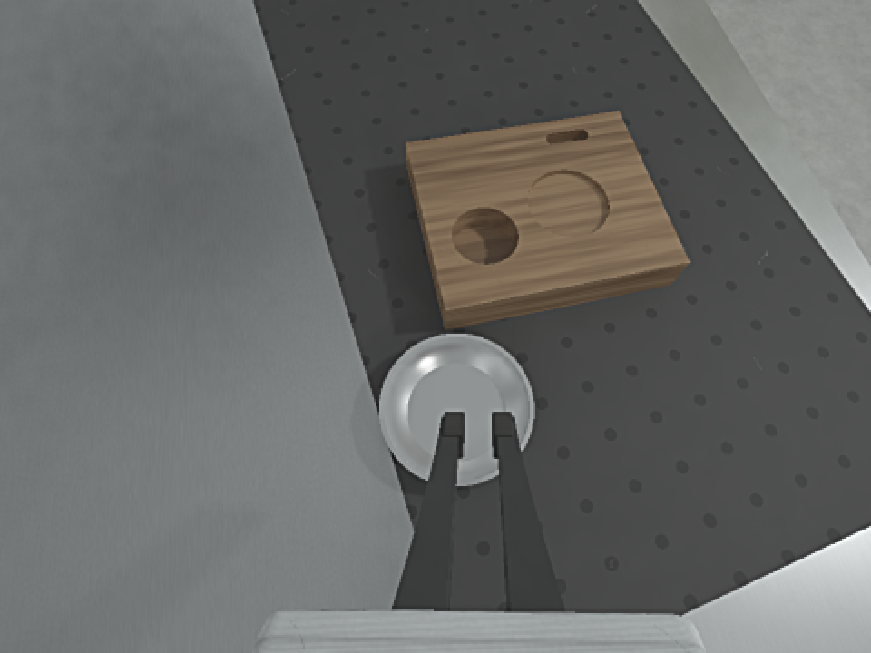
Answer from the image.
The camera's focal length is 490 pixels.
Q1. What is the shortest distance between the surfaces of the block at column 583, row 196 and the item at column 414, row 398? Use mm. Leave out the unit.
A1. 9

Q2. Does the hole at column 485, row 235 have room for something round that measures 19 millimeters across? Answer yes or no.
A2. Yes

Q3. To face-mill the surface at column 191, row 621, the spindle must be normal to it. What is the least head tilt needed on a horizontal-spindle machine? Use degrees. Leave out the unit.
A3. 90

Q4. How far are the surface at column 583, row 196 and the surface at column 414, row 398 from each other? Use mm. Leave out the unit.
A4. 161

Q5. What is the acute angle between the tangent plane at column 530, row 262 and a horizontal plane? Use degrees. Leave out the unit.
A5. 0

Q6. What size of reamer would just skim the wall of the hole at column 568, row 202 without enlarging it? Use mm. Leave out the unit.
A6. 50

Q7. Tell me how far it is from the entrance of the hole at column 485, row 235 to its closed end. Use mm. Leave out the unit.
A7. 18

